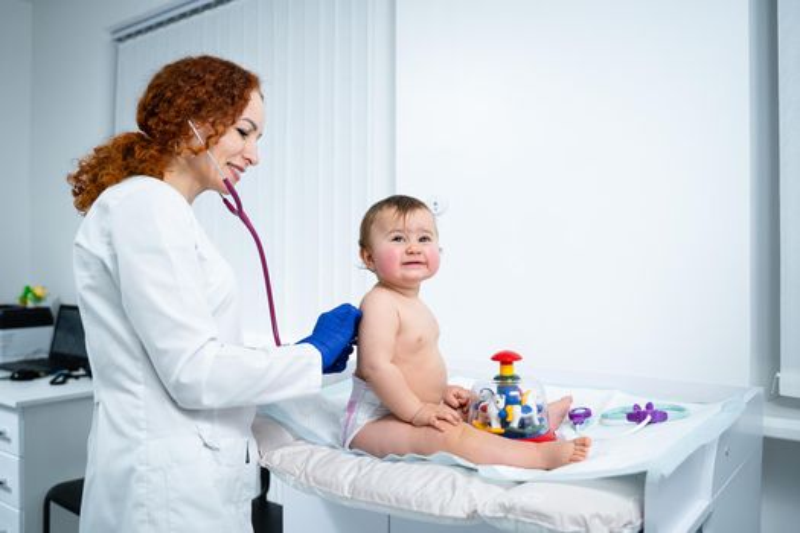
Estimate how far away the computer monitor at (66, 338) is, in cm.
280.1
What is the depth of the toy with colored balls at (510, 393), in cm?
103.0
